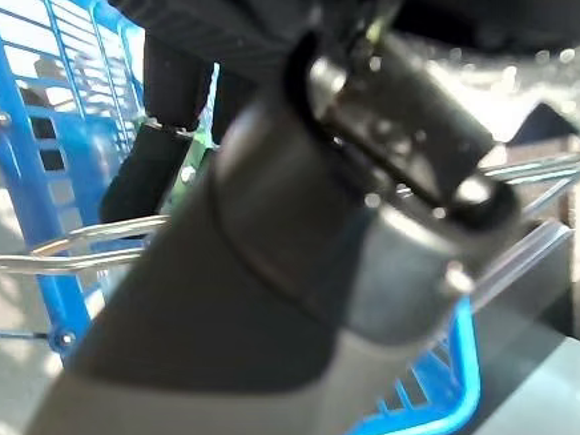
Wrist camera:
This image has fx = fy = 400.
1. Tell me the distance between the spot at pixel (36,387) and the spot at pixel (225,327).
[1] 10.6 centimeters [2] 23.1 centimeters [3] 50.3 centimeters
3
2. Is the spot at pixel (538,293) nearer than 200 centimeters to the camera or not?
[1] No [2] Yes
2
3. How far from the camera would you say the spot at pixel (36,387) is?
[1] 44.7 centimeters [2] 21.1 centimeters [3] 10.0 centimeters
1
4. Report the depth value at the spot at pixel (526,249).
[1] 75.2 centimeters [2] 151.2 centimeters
1
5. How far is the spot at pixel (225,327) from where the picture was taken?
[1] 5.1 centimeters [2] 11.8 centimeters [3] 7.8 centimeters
1
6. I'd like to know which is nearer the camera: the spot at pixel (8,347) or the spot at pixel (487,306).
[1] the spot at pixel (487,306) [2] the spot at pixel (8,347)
2
